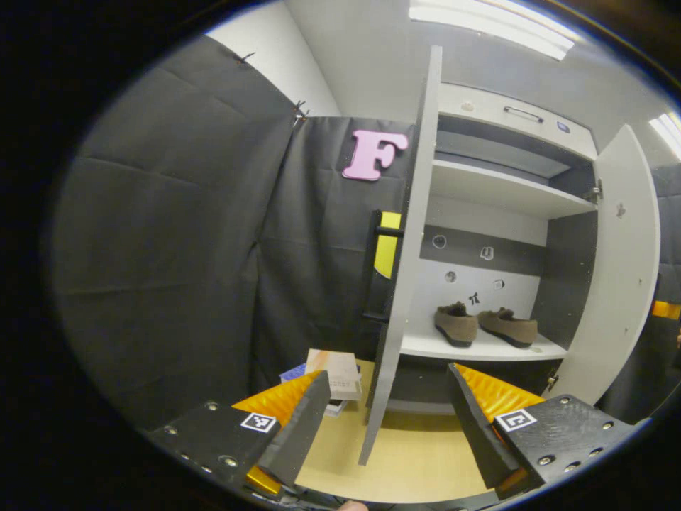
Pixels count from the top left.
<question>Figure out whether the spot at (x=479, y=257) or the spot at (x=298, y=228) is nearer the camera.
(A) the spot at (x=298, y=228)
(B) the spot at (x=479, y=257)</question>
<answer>B</answer>
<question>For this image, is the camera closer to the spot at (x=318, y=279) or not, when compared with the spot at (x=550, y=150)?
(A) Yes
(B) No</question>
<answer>B</answer>
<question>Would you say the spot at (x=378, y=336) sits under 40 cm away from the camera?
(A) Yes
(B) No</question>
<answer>B</answer>
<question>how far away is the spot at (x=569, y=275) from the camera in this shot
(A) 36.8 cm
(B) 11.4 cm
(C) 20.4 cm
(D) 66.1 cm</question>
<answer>A</answer>
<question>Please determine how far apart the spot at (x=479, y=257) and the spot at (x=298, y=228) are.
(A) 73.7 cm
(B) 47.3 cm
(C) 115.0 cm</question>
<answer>A</answer>
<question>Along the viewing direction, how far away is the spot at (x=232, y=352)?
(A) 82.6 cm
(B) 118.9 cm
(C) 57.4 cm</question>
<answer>A</answer>
